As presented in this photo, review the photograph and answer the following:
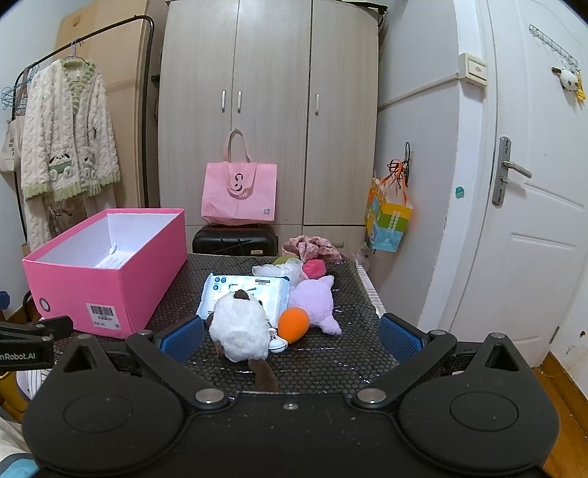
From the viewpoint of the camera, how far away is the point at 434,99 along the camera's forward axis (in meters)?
0.720

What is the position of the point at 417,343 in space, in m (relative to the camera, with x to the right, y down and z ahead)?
(0.047, 0.032, 0.089)

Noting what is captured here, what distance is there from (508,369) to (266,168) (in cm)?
117.9

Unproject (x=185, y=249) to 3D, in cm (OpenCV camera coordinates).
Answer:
(-22.5, -1.2, 56.3)

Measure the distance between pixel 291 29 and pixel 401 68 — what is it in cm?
54.1

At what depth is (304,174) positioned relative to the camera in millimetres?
1267

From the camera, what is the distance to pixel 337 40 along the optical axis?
1012 millimetres

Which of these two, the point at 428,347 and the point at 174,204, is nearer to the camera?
the point at 428,347

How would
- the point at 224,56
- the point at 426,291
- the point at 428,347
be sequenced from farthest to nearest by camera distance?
the point at 224,56 > the point at 426,291 > the point at 428,347

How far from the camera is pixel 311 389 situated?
28.0cm

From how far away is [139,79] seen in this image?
3.471ft

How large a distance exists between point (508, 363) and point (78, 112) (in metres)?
1.444

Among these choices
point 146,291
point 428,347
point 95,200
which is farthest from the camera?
point 95,200

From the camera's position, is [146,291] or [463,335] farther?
[463,335]

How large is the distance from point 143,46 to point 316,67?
937mm

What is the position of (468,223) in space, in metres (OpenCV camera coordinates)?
(0.554, -0.097, 0.719)

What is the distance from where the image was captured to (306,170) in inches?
49.57

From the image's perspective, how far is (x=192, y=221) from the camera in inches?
50.30

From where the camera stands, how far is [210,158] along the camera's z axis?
1.175m

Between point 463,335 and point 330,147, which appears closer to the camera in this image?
point 463,335

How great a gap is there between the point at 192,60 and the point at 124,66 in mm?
426

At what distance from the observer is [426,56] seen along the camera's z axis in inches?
27.88

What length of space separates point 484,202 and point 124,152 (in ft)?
5.274
